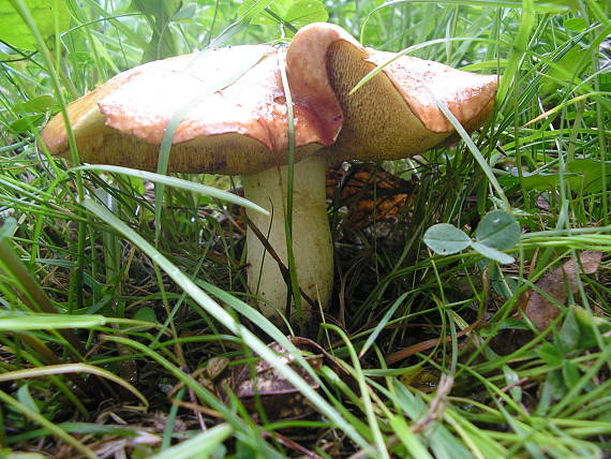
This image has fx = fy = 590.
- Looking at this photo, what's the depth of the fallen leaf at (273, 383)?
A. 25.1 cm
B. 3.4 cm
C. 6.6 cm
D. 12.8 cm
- D. 12.8 cm
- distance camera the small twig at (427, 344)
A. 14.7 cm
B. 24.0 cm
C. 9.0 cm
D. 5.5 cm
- A. 14.7 cm
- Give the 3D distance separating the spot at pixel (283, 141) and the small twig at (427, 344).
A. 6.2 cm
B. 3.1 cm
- A. 6.2 cm
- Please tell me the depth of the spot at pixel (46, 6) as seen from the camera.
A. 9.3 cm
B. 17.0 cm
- B. 17.0 cm
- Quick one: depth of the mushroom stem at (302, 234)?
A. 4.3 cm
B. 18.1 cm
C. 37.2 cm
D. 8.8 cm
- B. 18.1 cm
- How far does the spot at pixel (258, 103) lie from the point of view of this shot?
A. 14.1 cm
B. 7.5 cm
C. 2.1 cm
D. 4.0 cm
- A. 14.1 cm
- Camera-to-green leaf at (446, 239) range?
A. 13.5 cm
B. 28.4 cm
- A. 13.5 cm
